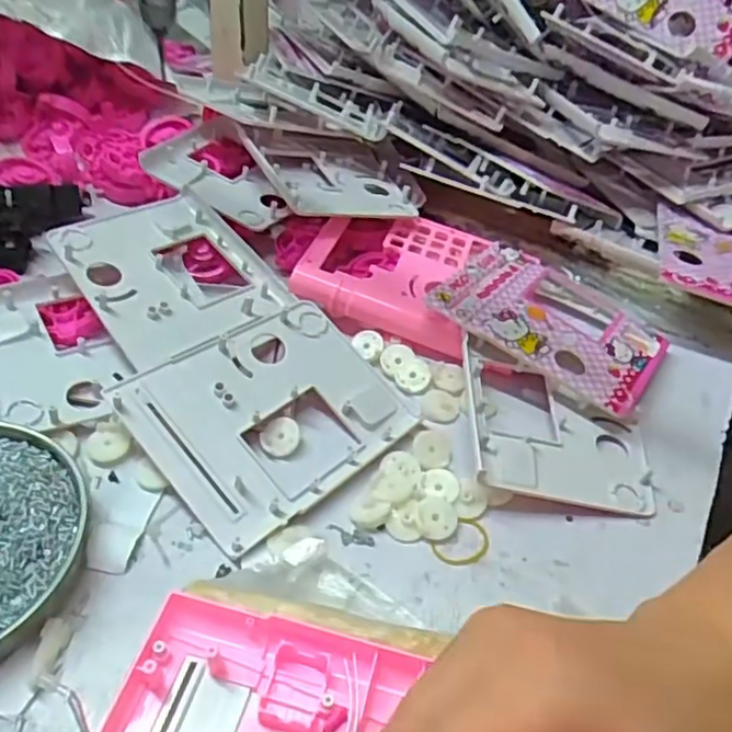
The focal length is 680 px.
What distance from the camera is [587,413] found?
419mm

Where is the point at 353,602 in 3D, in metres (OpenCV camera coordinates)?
(-0.006, 0.113, 0.326)

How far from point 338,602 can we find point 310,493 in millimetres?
66

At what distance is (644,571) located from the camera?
354 millimetres

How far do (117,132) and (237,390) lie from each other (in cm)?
34.5

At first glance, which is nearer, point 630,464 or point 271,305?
point 630,464

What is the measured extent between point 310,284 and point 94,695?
0.883 ft

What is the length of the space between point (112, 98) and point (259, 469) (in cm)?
46.4

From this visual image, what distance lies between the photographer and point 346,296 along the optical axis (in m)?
0.456

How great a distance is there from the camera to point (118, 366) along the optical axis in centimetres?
41.6

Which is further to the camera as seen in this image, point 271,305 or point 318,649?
point 271,305

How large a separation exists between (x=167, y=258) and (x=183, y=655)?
0.290m

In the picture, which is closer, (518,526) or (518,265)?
(518,526)

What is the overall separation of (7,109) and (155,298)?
331 mm

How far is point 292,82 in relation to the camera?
23.13 inches

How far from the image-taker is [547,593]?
0.342 m

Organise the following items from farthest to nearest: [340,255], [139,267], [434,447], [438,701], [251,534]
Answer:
[340,255] > [139,267] > [434,447] > [251,534] > [438,701]

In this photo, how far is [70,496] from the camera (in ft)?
1.121

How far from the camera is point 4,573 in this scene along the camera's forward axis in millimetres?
321

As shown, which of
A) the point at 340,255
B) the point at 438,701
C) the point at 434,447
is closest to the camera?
the point at 438,701

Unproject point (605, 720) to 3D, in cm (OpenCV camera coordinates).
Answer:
(6.1, 9.0, 17.4)

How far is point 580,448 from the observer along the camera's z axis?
1.318 feet

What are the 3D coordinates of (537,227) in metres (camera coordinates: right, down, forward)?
(0.140, -0.113, 0.558)
